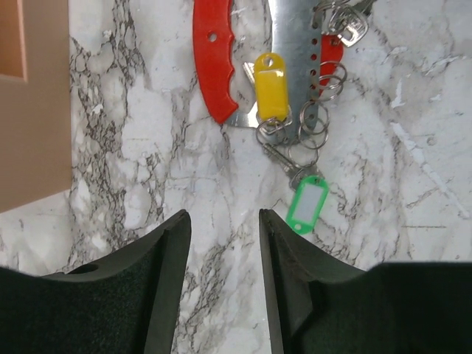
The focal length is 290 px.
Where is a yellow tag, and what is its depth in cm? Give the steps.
Location: (269, 66)
Opposite edges: (268, 53), (273, 117)
Size in pixels = sqrt((273 - 268)^2 + (117 - 53)^2) = 64 px
Physical size: about 4.4 cm
Distance = focal length * physical size / size in pixels = 290 * 4.4 / 64 = 19.9 cm
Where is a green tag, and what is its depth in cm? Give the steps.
Location: (312, 192)
Opposite edges: (294, 199), (320, 209)
Size in pixels = sqrt((320 - 294)^2 + (209 - 199)^2) = 28 px
Physical size: about 2.2 cm
Distance = focal length * physical size / size in pixels = 290 * 2.2 / 28 = 22.8 cm
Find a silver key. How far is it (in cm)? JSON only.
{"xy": [296, 173], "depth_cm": 21.9}
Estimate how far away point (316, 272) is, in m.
0.070
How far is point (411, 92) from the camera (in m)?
0.201
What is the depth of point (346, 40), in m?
0.197
